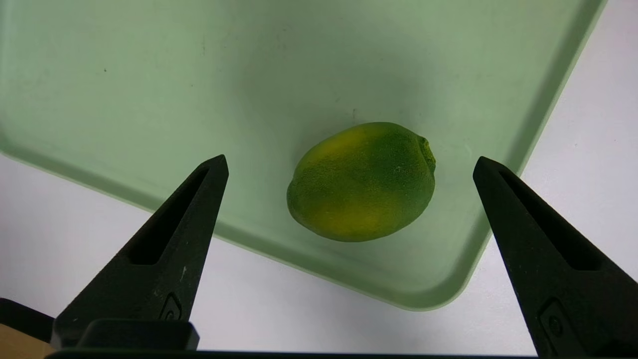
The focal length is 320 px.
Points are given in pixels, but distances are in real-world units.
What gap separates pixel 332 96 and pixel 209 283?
0.175 meters

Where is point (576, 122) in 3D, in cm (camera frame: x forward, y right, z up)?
(20.0, 15.9, 3.7)

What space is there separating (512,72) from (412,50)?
62mm

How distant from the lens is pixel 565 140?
20.3 cm

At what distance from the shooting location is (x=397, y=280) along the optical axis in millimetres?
235

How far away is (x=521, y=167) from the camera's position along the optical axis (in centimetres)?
20.5

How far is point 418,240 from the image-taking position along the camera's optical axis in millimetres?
227

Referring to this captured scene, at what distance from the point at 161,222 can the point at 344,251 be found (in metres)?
0.167

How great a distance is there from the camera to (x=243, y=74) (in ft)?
0.723

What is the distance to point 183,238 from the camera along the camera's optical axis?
81 millimetres

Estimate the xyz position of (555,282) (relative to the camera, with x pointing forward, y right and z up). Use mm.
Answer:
(74, 54, -23)

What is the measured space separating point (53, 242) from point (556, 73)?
396 millimetres

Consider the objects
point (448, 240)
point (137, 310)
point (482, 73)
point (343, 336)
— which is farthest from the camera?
point (343, 336)

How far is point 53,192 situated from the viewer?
0.860 feet

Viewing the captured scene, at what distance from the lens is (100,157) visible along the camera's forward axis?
0.249m

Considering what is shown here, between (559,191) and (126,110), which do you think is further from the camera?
(126,110)

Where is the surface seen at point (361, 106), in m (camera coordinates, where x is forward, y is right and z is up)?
(0.214, 0.026, 0.050)

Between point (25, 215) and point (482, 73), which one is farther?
point (25, 215)

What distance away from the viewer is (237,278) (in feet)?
0.833

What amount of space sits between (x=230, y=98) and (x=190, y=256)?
162 millimetres

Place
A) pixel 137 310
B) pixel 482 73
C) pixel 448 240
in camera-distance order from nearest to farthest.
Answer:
pixel 137 310
pixel 482 73
pixel 448 240

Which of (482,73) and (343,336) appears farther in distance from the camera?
(343,336)

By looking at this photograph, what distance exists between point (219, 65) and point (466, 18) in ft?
0.531
